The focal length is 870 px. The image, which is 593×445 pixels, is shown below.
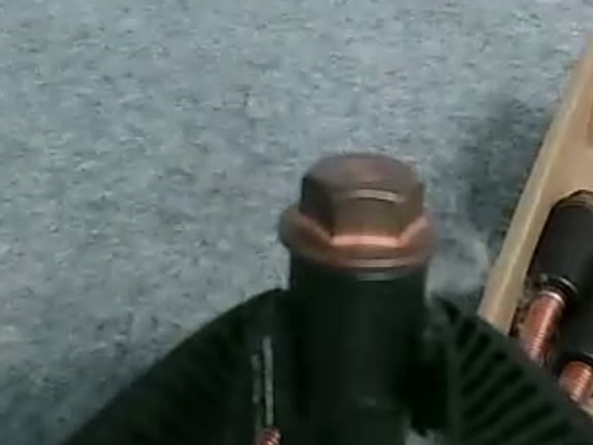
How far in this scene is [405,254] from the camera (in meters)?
0.10

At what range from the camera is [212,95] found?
13.55 inches

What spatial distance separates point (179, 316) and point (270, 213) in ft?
0.17

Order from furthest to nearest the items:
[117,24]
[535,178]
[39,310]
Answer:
[117,24], [39,310], [535,178]

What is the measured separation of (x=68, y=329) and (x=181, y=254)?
0.04 metres

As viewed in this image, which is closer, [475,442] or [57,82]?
[475,442]

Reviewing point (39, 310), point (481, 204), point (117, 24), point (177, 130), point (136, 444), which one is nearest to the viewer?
point (136, 444)

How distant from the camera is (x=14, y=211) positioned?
0.30 metres

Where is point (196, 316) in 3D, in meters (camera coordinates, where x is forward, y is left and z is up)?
(0.264, 0.029, -0.027)

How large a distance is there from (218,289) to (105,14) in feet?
0.56

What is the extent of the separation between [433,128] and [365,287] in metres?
0.23

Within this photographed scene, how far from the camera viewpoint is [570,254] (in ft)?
0.85

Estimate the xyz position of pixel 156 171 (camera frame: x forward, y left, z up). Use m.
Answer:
(0.311, 0.048, 0.018)

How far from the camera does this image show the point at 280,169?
31.2 centimetres

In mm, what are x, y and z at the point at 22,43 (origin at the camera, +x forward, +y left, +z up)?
(369, 112, 74)

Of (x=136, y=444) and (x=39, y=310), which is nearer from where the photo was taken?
(x=136, y=444)

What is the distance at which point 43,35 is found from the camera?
375 mm

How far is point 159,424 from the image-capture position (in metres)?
0.10

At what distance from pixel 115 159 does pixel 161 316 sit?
7.5cm

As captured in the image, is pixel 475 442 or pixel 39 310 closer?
pixel 475 442

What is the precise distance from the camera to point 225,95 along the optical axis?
1.130 ft

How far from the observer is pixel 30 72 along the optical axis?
1.159 ft

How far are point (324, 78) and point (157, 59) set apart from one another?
0.07 m
